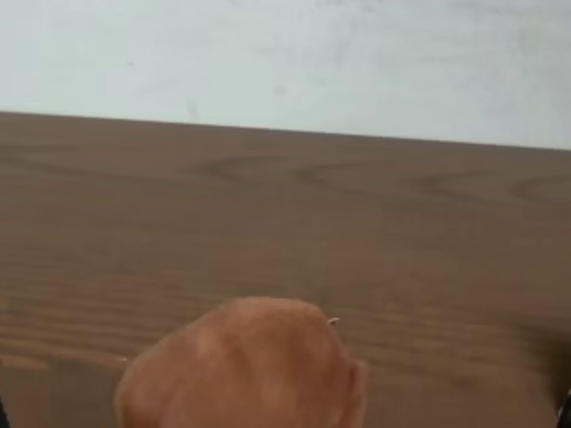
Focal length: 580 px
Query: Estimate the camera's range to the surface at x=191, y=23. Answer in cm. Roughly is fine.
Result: The depth is 55 cm.
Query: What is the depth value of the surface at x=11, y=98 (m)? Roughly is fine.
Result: The depth is 0.59 m.
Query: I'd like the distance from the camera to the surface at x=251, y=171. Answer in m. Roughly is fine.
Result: About 0.53 m.
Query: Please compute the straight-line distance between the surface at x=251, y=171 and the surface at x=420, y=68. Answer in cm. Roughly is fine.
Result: ~20 cm
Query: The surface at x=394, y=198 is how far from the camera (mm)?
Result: I'd estimate 506 mm.
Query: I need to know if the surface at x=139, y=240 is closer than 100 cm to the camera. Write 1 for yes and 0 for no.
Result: 1
